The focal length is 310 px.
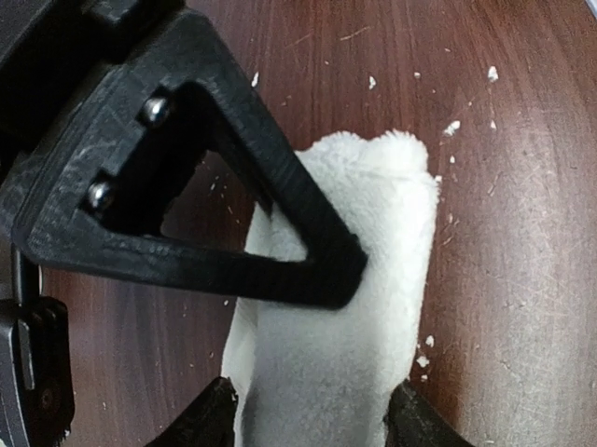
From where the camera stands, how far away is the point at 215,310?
0.468 feet

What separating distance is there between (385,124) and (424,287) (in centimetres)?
6.6

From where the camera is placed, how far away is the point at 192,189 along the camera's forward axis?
15.9 cm

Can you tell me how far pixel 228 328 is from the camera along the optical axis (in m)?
0.138

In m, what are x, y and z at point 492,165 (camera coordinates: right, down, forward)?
(0.069, -0.025, 0.100)

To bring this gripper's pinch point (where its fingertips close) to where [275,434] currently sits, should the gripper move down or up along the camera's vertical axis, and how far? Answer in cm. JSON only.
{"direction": "down", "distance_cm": 2.5}

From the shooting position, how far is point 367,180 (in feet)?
0.364

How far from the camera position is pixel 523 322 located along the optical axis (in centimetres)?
8.9

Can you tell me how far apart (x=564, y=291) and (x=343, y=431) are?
0.310 ft

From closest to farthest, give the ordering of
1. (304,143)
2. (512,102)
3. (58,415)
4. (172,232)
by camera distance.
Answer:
(58,415) < (512,102) < (304,143) < (172,232)

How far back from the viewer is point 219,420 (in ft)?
0.257

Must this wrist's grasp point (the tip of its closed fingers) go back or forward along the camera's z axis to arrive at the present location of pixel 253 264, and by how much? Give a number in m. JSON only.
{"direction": "back", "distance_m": 0.025}

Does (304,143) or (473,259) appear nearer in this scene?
(473,259)

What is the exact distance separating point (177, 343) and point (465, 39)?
0.205m

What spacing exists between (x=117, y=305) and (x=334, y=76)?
0.619ft

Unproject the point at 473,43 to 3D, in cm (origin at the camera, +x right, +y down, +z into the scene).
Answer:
(7.3, -8.3, 10.7)

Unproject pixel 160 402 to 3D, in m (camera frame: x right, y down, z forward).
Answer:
(-0.086, 0.100, 0.153)

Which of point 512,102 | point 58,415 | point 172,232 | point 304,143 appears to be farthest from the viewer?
point 172,232

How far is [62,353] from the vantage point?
75 mm

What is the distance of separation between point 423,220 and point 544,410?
8.7 centimetres

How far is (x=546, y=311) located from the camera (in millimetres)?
86

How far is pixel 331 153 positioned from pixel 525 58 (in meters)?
0.097

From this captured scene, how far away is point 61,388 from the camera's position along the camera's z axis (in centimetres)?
7.9

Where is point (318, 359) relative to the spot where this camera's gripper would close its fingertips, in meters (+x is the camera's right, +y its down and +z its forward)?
(0.003, -0.008, 0.011)

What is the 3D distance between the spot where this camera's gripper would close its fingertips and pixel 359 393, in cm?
1.9

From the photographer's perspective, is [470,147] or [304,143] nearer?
[470,147]

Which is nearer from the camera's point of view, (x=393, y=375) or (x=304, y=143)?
(x=393, y=375)
